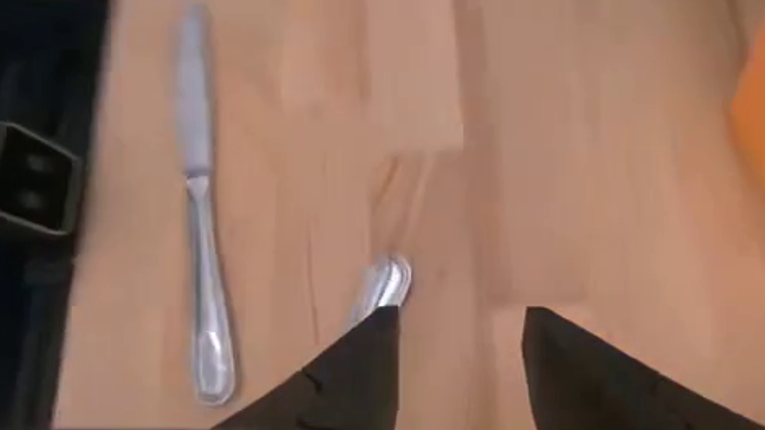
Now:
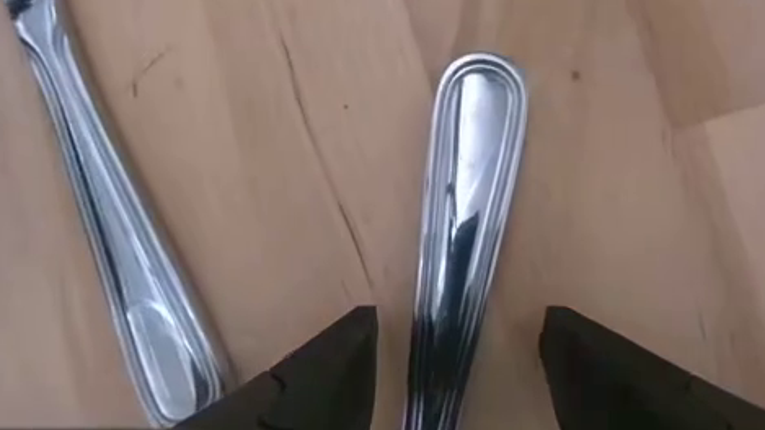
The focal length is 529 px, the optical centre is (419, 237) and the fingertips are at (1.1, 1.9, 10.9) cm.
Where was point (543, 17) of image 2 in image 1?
[432, 242]
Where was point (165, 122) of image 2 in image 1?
[242, 250]
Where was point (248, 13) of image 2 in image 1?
[297, 211]
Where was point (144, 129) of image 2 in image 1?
[232, 250]
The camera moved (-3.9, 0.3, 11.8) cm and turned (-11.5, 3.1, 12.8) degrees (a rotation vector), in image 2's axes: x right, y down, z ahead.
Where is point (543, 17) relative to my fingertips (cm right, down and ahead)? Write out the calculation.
In image 1: (432, 242)
Lens distortion: small
With the camera's turn undone = (432, 242) rotated by (11.5, -3.1, -12.8) degrees = (392, 136)
Disparity in x = 392 - 543 = -151 px
Pixels from centre = 392 - 419 = -27 px
Depth = (focal length · move right - pixels from centre · move ahead) / disparity = (529 · (-3.9) - (-27) · 11.8) / (-151) = (-2063.1 - (-318.6)) / (-151) = -1744.5 / (-151) = 11.6 cm
Right of the camera = (x - centre x) · depth / focal length = (543 - 419) · 11.6 / 529 = 2.7 cm
Down from the camera = (y - centre y) · depth / focal length = (17 - 237) · 11.6 / 529 = -4.8 cm
From the fingertips = (right, down, depth) - fingertips = (2.7, -4.8, 11.6) - (1.1, 1.9, 10.9) = (1.6, -6.7, 0.7) cm
Would closing now pinch that exact spot? no
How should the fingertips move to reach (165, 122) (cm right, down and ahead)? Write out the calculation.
In image 1: (242, 250)
Lens distortion: small
With the camera's turn undone = (242, 250) rotated by (11.5, -3.1, -12.8) degrees = (204, 187)
Disparity in y = 187 - 122 = 65 px
Pixels from centre = 187 - 237 = -50 px
Depth = (focal length · move down - pixels from centre · move ahead) / disparity = (529 · 0.3 - (-50) · 11.8) / 65 = (158.7 - (-590)) / 65 = 748.7 / 65 = 11.5 cm
Right of the camera = (x - centre x) · depth / focal length = (165 - 419) · 11.5 / 529 = -5.5 cm
Down from the camera = (y - centre y) · depth / focal length = (122 - 237) · 11.5 / 529 = -2.5 cm
From the fingertips = (right, down, depth) - fingertips = (-5.5, -2.5, 11.5) - (1.1, 1.9, 10.9) = (-6.6, -4.4, 0.6) cm
Would closing now pinch that exact spot? no
